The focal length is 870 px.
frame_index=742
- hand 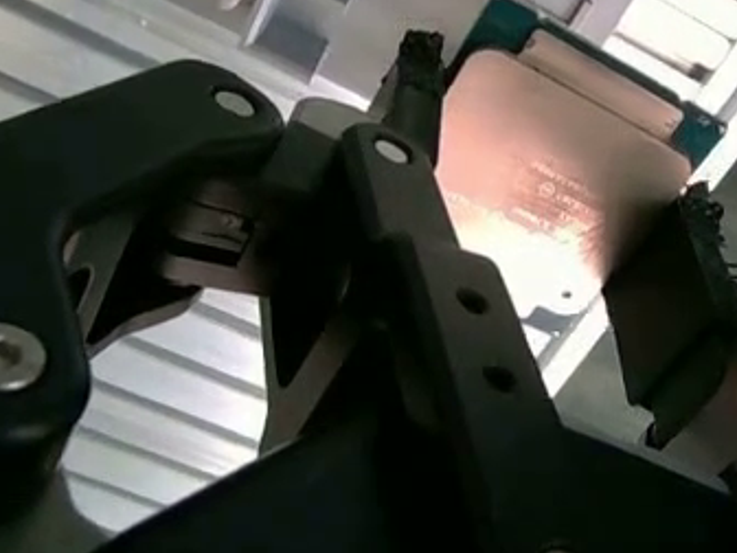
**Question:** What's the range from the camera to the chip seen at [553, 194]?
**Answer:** It's roughly 5.6 inches from the lens.

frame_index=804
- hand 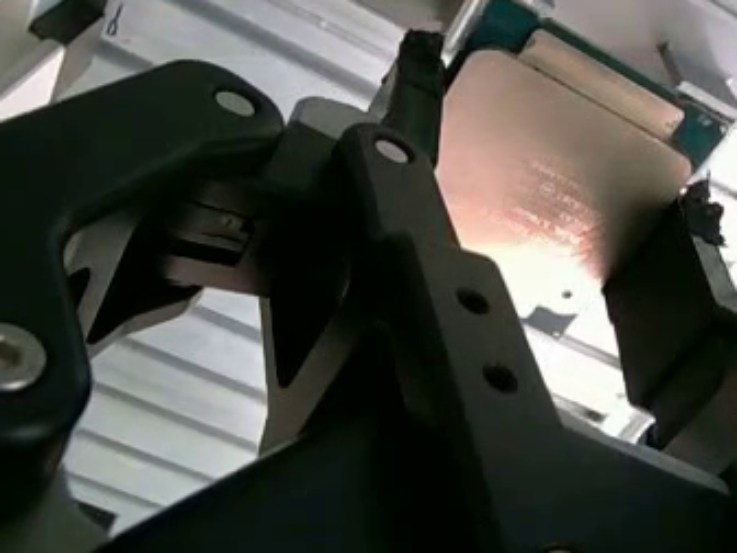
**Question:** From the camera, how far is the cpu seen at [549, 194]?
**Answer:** Estimated at 5.6 inches.

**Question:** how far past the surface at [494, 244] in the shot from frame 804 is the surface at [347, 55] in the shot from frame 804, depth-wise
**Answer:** I'd say 9.7 inches.

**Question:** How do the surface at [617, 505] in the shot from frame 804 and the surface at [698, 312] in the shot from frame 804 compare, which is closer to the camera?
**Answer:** That would be the surface at [617, 505] in the shot from frame 804.

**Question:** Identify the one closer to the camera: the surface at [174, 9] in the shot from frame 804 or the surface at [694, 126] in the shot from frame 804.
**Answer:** The surface at [694, 126] in the shot from frame 804 is closest.

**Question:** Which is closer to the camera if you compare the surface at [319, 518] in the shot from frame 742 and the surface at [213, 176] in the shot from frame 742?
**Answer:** The surface at [319, 518] in the shot from frame 742 is nearer.

